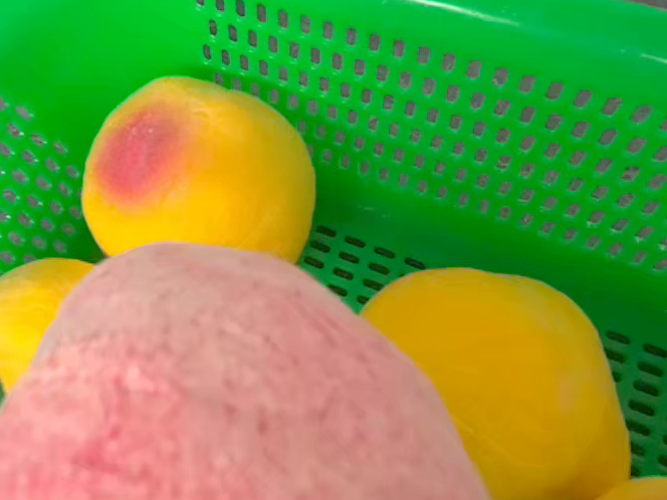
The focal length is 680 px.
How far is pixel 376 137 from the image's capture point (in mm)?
237

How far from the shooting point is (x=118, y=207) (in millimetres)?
204

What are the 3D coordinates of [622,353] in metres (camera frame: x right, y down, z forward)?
(0.094, 0.033, 0.265)

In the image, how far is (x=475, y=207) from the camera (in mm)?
251

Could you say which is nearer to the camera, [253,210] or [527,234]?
[253,210]

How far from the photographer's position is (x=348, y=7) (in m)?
0.200

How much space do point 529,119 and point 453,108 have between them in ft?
0.068

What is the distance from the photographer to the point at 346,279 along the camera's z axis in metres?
0.277

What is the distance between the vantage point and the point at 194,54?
0.227 m

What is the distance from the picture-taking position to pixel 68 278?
19.9 cm

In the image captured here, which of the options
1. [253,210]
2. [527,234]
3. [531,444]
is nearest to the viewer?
[531,444]

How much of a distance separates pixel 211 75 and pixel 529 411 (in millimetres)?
138

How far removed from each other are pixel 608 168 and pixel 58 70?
0.172 meters

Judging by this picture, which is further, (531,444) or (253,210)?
(253,210)

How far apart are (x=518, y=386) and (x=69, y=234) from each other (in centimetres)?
16.3

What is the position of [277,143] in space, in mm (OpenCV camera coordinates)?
(-19, -32, 219)

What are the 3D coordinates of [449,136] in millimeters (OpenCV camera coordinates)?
(33, -33, 228)

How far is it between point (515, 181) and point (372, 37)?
0.216ft

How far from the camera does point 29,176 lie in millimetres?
221

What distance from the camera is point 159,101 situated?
0.687 ft

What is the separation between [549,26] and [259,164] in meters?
0.083

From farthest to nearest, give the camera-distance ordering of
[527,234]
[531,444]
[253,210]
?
[527,234], [253,210], [531,444]
